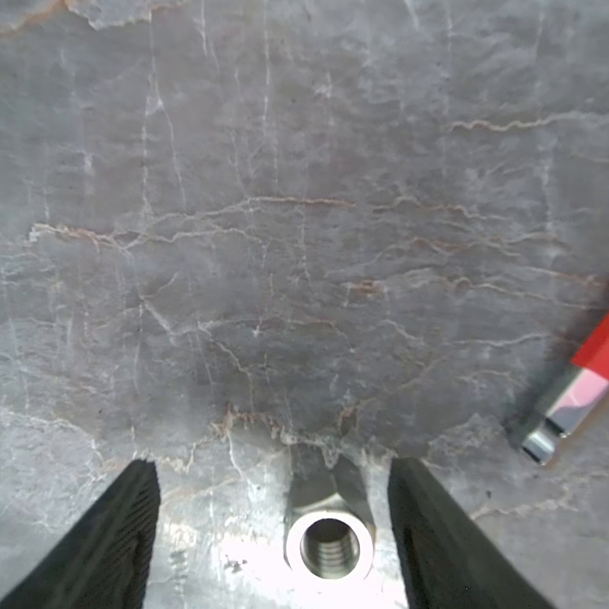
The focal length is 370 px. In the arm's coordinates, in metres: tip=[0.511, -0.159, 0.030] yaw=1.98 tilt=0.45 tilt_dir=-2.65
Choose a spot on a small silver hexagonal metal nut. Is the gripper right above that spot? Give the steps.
Small silver hexagonal metal nut: pixel (330, 549)
Where the gripper would land: (267, 458)
Offset right in the picture ~ 0.017 m
Offset up in the picture ~ -0.021 m
Picture right, in the arm's axes = (cos(yaw), sin(yaw)) = (cos(1.98), sin(1.98)) = (-0.398, 0.917)
Picture up, in the arm's axes = (-sin(yaw), cos(yaw)) = (-0.917, -0.398)
Move = offset right * picture right + offset up * picture up = 0.017 * (-0.398, 0.917) + (-0.021) * (-0.917, -0.398) = (0.012, 0.024) m
New position = tip + move = (0.511, -0.159) + (0.012, 0.024) = (0.523, -0.135) m
Distance to move = sqrt(0.012**2 + 0.024**2) = 0.027 m
Lined up (within 0.02 m)? 0.027 >= 0.02, so no
